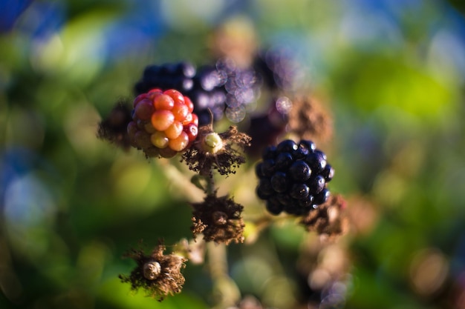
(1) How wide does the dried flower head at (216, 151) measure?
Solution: 1.7cm.
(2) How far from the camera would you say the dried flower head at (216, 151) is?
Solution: 17.7cm.
